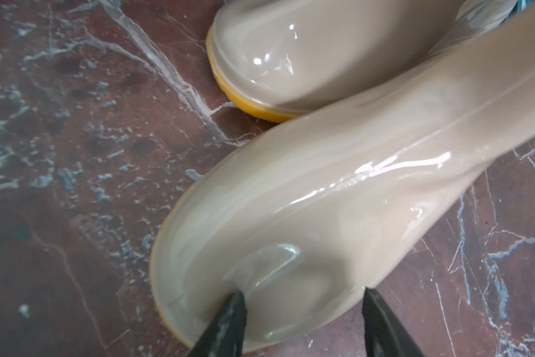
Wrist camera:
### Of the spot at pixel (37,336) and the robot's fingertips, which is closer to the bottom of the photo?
The spot at pixel (37,336).

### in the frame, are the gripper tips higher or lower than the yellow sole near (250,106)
Lower.

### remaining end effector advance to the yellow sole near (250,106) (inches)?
2.6 in.

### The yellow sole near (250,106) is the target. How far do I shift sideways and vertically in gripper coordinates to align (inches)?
Left: 1.0 in and up: 1.9 in.

